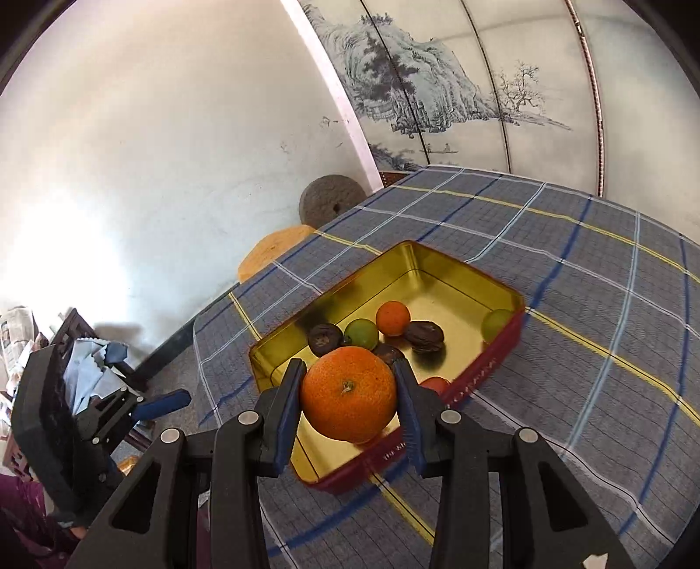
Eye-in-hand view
| the spot at pixel (299,493) camera depth (feet) | 0.6 |
| the spot at pixel (384,186) camera depth (feet) | 5.9 |
| the spot at pixel (263,231) camera depth (feet) | 5.3 |
| the spot at pixel (193,137) camera depth (feet) | 3.6 |
| the spot at pixel (285,358) camera depth (feet) | 1.0 |
| the spot at pixel (352,156) camera depth (feet) | 5.5 |
